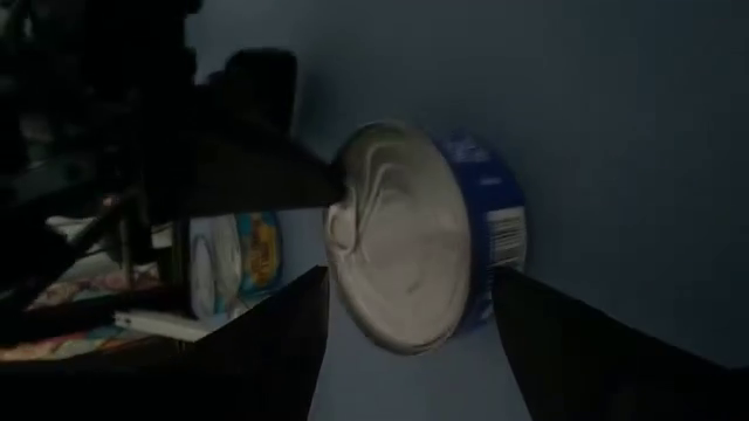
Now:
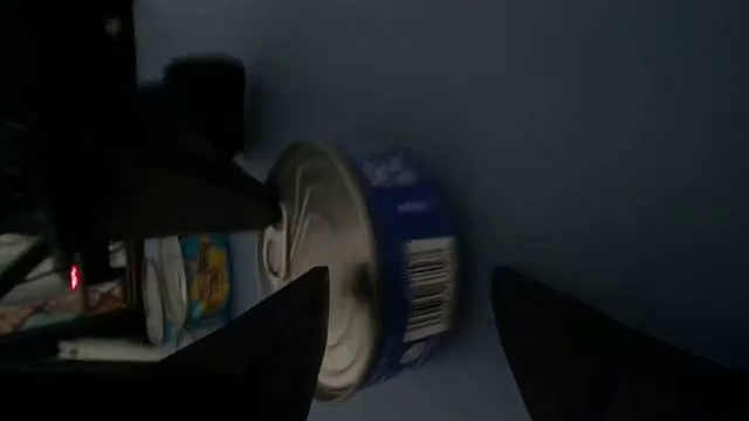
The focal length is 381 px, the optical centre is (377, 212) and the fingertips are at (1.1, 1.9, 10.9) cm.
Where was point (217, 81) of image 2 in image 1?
[272, 68]
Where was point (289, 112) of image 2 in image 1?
[342, 97]
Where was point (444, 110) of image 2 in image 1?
[497, 94]
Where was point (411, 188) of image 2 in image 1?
[485, 164]
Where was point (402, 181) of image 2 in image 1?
[477, 158]
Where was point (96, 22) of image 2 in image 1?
[173, 26]
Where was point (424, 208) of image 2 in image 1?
[498, 182]
